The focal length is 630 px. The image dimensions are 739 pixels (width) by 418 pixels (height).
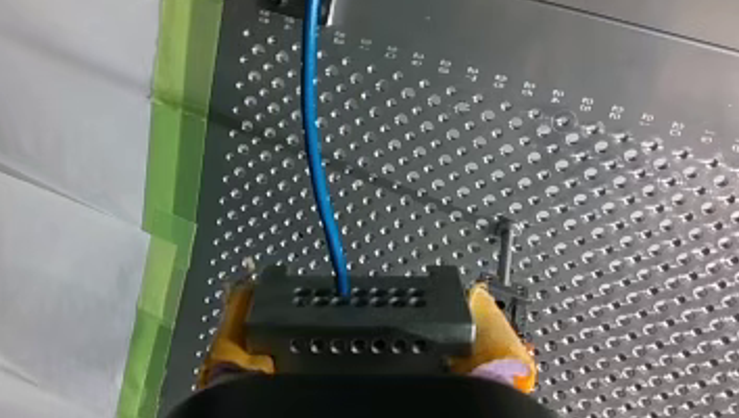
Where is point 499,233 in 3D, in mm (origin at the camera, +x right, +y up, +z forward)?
(99, -18, 479)

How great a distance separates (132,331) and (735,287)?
20.29 inches

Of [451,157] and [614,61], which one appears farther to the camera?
[451,157]

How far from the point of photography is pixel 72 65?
526mm

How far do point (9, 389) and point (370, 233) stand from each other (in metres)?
0.48

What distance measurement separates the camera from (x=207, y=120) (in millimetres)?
509

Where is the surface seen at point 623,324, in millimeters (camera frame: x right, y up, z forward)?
(192, -88, 482)

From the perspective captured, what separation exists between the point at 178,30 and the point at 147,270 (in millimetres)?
221

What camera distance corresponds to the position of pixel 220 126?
508 millimetres

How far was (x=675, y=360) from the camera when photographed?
480 millimetres

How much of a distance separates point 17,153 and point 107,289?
14.9cm

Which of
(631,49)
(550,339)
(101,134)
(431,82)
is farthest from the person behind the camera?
(101,134)

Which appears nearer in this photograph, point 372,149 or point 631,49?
point 631,49

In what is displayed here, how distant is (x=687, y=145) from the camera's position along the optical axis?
0.43 m

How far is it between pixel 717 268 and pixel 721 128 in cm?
10.1

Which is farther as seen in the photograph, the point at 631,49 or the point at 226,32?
the point at 226,32

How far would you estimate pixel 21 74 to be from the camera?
54.2 centimetres

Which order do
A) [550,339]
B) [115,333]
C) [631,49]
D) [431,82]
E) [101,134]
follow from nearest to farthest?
[631,49] → [431,82] → [550,339] → [101,134] → [115,333]

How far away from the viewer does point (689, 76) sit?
41.6 centimetres

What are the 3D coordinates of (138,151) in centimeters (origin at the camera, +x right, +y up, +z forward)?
(-19.8, 4.9, 53.5)

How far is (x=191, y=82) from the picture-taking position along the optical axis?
501 millimetres

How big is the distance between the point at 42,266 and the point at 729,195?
1.953ft

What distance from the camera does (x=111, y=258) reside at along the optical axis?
1.907ft
